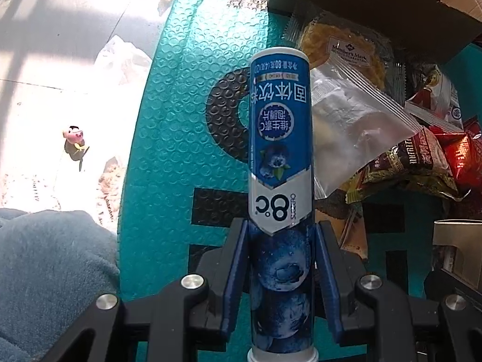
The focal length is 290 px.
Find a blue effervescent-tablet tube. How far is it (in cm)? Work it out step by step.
Pixel: (280, 142)
Endpoints: (248, 213), (313, 213)
Size in the image = 313 - 248 = 65 px
Real size ~ 2.6 cm
Depth = focal length * real size / size in the image = 290 * 2.6 / 65 = 11.6 cm
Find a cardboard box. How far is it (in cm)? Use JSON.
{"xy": [472, 239], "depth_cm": 13.2}
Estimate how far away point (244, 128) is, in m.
0.202
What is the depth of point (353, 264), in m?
0.089
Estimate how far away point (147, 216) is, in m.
0.168
